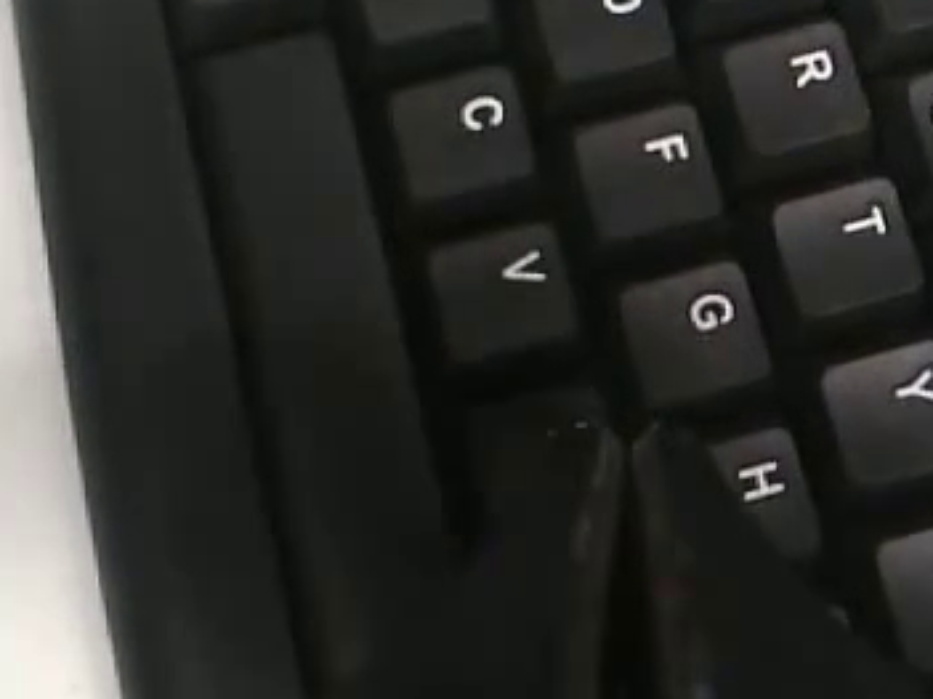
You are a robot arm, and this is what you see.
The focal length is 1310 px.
**Say how the jaws should travel, in their own frame, to arrive at the keyboard seen at (750, 41).**
Right 0.6in; up 1.6in; forward 1.9in

